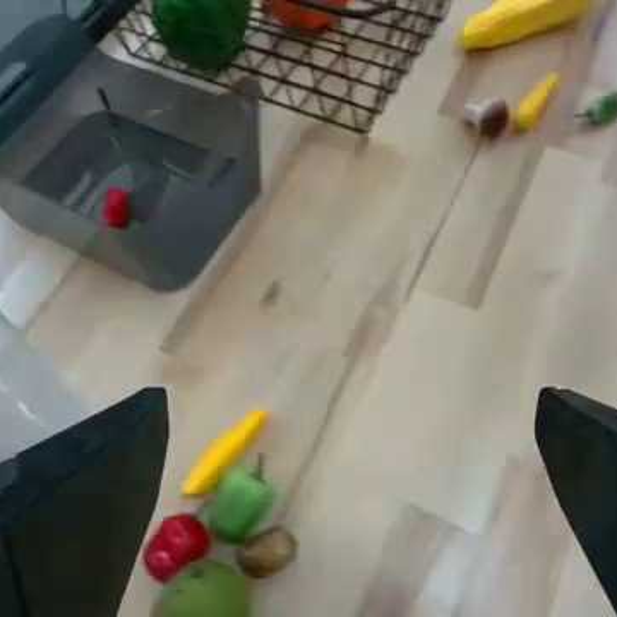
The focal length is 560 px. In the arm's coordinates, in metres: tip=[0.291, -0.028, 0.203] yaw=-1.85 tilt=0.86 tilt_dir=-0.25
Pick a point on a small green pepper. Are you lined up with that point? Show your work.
Small green pepper: pixel (611, 105)
Where the gripper would land, going straight down: (340, 546)
Offset right in the picture ≈ 0.213 m
Offset up in the picture ≈ 0.301 m
Picture right, in the arm's axes = (cos(yaw), sin(yaw)) = (cos(-1.85), sin(-1.85)) = (-0.276, -0.961)
Picture up, in the arm's axes = (-sin(yaw), cos(yaw)) = (0.961, -0.276)
Move = offset right × picture right + offset up × picture up = 0.213 × (-0.276, -0.961) + 0.301 × (0.961, -0.276) = (0.230, -0.288) m
Goal = tip + move = (0.291, -0.028) + (0.230, -0.288) = (0.521, -0.316) m
Distance to move = √(0.230² + (-0.288)²) = 0.369 m
Lined up (within 0.02 m)? 0.369 ≥ 0.02, so no
